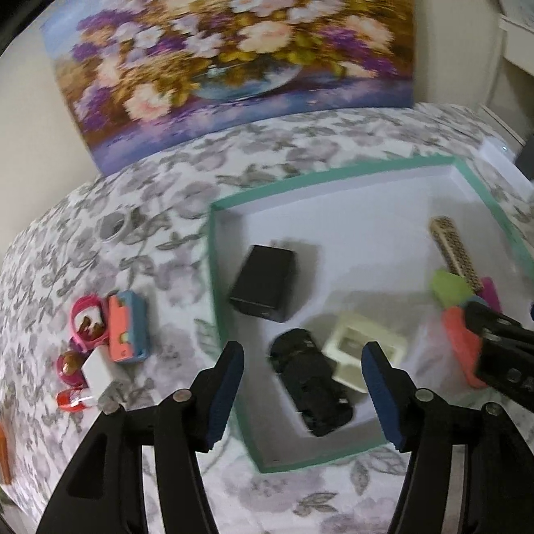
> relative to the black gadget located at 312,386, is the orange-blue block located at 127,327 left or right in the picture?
Left.
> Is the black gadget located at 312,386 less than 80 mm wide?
Yes.
